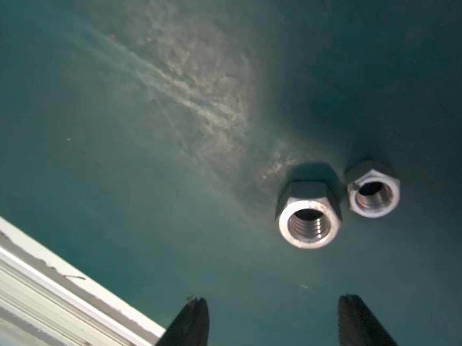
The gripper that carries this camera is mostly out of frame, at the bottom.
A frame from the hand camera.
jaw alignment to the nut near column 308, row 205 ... 0.6 inches right, 1.3 inches up
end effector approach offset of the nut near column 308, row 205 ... 0.9 inches
